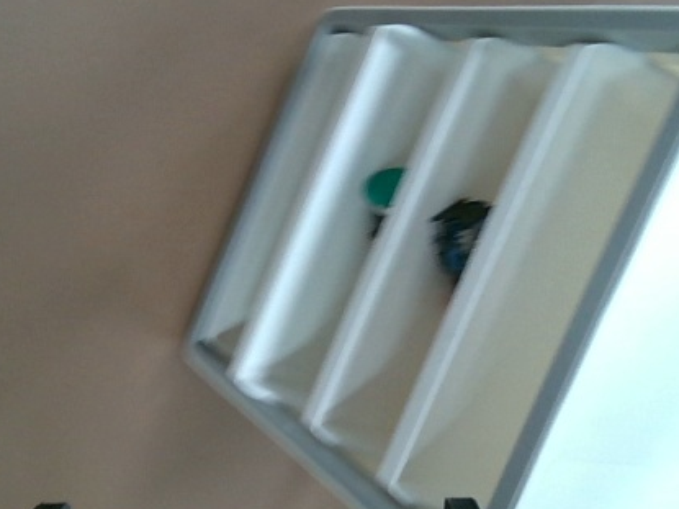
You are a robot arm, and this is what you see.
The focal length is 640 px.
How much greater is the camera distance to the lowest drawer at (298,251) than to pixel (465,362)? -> roughly 85 millimeters
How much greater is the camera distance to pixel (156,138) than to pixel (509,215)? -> roughly 101 millimeters
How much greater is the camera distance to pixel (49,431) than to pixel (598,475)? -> roughly 112 millimeters
